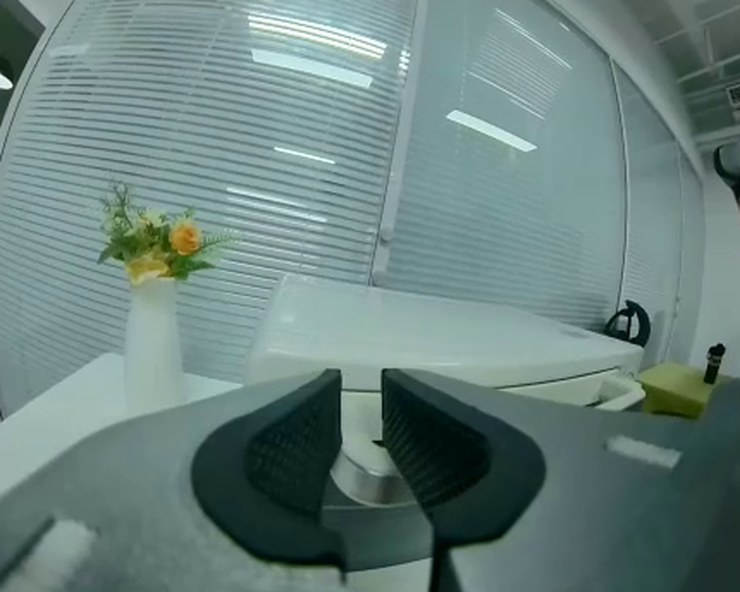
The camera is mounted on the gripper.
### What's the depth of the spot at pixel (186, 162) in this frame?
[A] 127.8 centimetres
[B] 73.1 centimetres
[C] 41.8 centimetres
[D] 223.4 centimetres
C

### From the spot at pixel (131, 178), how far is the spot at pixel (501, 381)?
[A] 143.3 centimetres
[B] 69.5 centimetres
B

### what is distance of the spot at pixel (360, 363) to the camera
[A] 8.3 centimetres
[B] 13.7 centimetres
B

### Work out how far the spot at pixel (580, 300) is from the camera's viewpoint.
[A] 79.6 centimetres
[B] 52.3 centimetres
A

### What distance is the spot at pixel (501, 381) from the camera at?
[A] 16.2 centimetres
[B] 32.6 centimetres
A

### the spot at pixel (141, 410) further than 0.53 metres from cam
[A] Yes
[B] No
B

